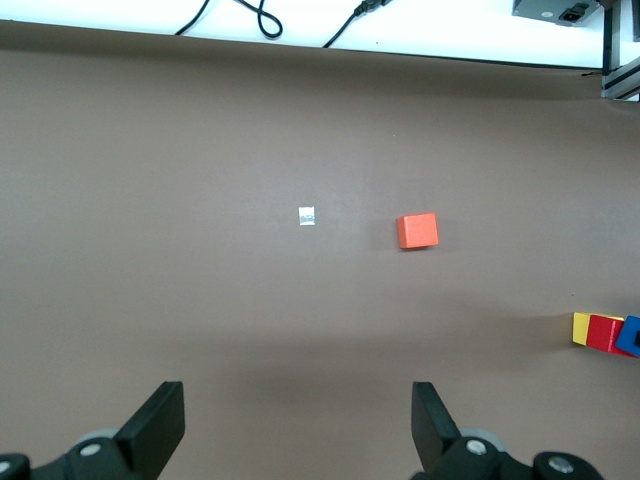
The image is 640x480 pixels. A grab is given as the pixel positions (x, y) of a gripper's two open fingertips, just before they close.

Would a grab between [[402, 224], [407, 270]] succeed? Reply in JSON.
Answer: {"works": false, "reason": "finger_hits_object"}

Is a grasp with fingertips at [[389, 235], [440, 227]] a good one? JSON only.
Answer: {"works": true}

